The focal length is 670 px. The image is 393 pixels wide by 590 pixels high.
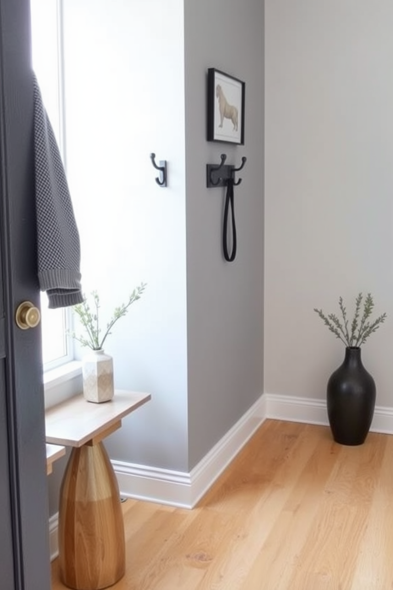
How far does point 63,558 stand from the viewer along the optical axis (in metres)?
2.13

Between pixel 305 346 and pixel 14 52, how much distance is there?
242 centimetres

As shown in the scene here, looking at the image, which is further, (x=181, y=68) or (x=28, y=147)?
(x=181, y=68)

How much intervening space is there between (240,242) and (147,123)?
2.74ft

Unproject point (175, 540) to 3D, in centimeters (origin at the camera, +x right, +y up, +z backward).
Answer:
(-8, -87, -238)

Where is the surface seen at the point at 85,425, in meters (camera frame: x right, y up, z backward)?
(-0.35, -0.41, -2.11)

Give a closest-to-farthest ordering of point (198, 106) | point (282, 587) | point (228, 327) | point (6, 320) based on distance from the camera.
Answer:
point (6, 320) < point (282, 587) < point (198, 106) < point (228, 327)

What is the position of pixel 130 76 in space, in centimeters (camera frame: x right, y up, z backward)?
(-24, 80, -247)

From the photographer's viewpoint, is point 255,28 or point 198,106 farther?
point 255,28

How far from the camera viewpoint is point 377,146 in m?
3.20

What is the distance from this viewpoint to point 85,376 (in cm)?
235

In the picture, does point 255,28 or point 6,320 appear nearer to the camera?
point 6,320

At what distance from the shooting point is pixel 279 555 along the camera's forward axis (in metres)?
2.28

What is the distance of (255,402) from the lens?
135 inches

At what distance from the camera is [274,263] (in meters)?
3.47

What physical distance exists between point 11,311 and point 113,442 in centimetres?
141

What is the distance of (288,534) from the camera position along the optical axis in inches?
94.8

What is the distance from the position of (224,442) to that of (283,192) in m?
1.29

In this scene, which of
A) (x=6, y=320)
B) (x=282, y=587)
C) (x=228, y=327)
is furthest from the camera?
(x=228, y=327)

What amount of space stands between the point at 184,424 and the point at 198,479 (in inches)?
10.3

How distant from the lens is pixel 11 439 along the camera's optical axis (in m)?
1.42

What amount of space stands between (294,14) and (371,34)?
15.5 inches

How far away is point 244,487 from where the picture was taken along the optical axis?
2777mm
